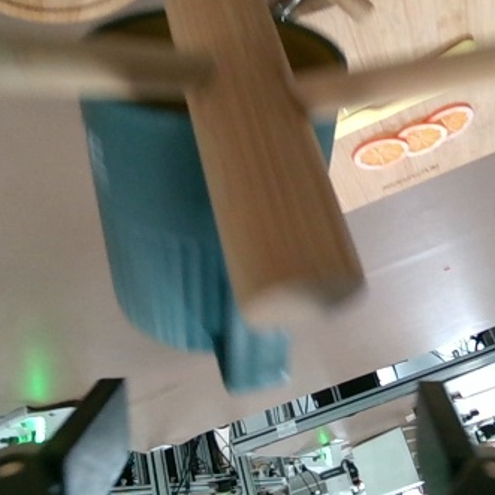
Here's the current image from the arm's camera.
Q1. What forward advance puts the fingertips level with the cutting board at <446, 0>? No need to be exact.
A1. 0.30 m more.

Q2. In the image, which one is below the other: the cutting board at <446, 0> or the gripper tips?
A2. In the image, the gripper tips are below the cutting board at <446, 0>.

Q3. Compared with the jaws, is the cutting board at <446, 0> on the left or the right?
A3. From what I can see, right.

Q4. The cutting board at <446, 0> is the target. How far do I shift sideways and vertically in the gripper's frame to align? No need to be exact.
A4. You'd move 0.12 m right and 0.19 m up.

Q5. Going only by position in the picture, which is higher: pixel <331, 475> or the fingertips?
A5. In the picture, the fingertips appear higher than pixel <331, 475>.

